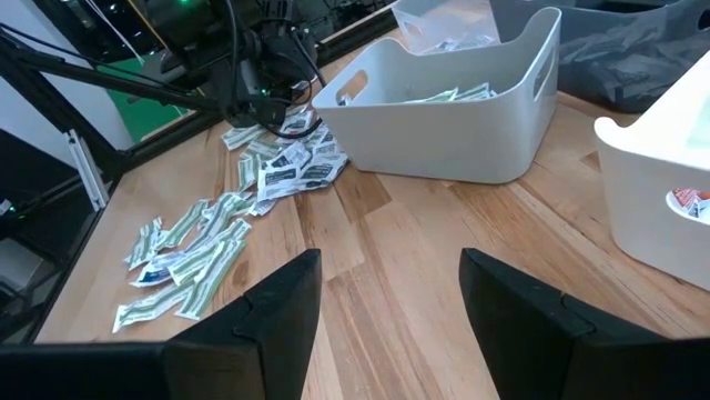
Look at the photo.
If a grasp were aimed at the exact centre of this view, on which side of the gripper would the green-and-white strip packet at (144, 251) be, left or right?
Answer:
left
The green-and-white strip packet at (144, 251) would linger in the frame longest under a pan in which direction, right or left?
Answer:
left
